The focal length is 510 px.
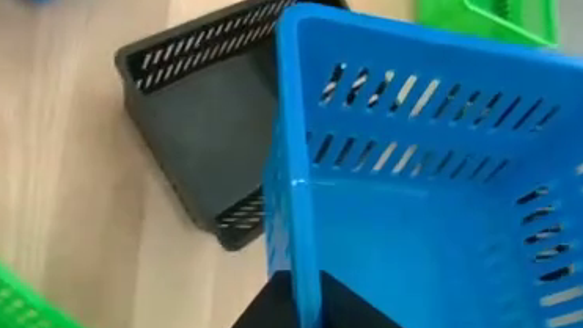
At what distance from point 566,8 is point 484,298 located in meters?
2.43

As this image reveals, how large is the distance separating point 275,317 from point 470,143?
11.3cm

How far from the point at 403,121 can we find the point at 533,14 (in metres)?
0.36

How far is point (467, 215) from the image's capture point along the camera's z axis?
0.19 metres

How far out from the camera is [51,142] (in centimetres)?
25.8

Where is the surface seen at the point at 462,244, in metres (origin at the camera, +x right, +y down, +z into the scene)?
(0.059, 0.028, 0.180)

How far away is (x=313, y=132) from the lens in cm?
15.6

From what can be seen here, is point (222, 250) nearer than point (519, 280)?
No

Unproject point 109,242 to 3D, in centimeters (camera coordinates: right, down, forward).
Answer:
(-9.7, 4.2, 26.1)

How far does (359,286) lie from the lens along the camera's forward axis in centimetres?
16.0

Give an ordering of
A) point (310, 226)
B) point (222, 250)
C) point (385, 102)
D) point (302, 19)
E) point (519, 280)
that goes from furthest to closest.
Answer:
point (222, 250) → point (519, 280) → point (385, 102) → point (302, 19) → point (310, 226)

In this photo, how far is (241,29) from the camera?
12.01 inches

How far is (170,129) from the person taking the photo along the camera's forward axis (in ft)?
0.97

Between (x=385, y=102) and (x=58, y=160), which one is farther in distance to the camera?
(x=58, y=160)

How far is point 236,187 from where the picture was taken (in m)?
0.31

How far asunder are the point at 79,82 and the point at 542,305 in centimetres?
24.2

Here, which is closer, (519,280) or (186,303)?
(519,280)

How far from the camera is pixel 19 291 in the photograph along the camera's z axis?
184 millimetres

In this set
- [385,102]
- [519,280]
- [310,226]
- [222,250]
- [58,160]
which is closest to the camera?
[310,226]

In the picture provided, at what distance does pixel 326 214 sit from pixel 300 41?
0.203 ft

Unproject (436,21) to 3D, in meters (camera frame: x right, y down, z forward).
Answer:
(0.113, -0.112, 0.422)

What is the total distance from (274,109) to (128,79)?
0.399 feet

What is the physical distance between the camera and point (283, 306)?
0.08 m
